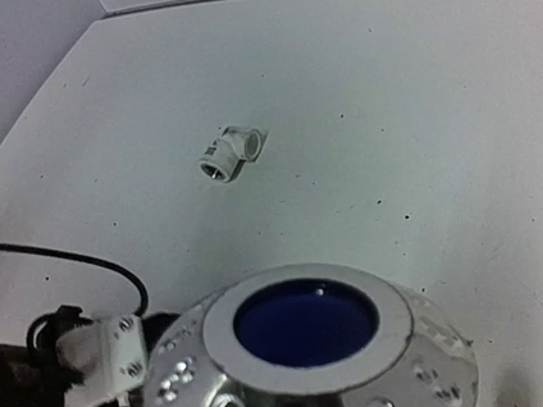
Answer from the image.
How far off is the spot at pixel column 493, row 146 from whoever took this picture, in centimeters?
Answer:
37.1 cm.
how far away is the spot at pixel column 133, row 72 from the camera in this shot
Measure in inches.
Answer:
26.3 in.
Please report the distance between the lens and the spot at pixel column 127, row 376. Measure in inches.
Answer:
8.3 in.
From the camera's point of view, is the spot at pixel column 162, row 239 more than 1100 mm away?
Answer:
No.
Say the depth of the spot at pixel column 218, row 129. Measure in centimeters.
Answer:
51.4 cm.
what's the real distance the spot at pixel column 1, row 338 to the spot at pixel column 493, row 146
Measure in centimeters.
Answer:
60.0 cm.
